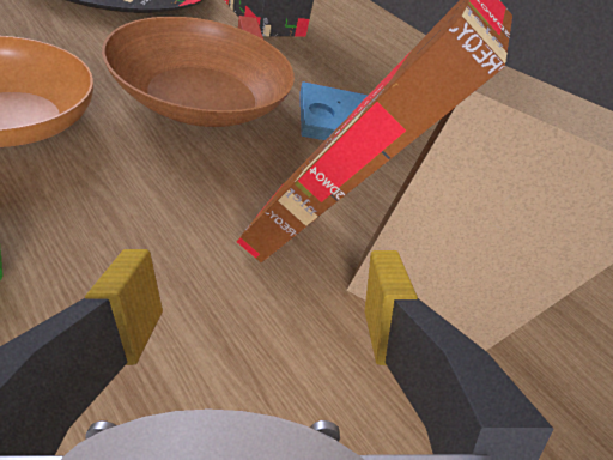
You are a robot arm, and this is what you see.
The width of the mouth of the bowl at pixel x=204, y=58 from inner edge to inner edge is 15.6 cm.
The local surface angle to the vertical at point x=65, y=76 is 42°.
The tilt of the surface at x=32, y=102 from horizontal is 0°.
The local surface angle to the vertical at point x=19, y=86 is 64°.
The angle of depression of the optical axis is 47°.
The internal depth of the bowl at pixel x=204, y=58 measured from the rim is 3.5 cm.
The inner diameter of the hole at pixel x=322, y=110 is 2.7 cm.
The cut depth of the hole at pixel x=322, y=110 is 0.6 cm.
